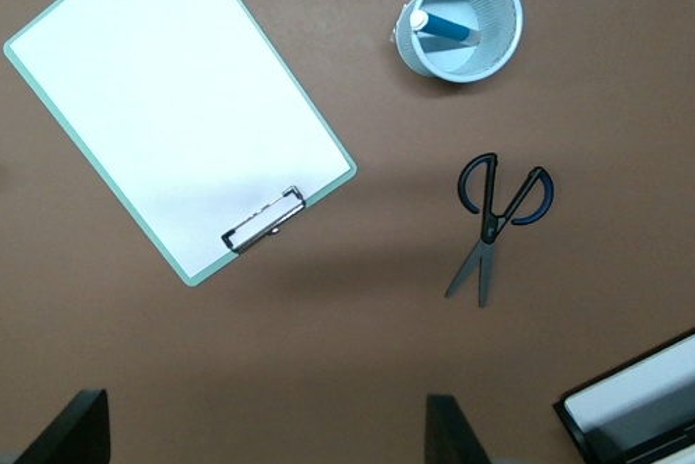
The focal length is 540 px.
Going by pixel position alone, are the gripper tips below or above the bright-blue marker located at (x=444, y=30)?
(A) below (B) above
A
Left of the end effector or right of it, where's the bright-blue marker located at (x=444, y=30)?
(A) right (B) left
A
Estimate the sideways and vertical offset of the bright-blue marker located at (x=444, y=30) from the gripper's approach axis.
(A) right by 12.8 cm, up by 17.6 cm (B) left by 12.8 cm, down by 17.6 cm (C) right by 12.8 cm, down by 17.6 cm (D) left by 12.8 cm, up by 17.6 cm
A
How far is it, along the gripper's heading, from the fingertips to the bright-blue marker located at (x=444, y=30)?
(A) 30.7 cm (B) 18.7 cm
A
